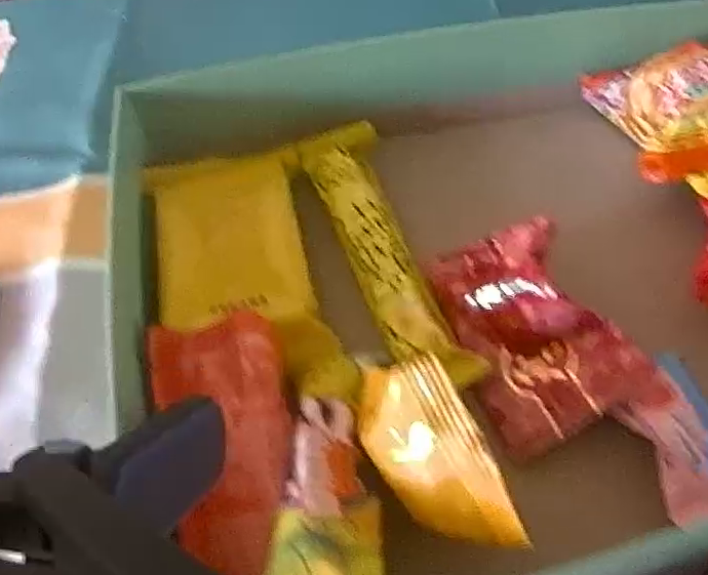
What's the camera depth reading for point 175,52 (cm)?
42.5
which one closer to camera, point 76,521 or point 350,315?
point 76,521
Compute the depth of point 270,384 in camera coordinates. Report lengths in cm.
25.3
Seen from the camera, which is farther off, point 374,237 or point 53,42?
point 53,42
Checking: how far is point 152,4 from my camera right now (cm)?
45.9
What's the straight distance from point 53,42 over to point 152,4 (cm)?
6.9
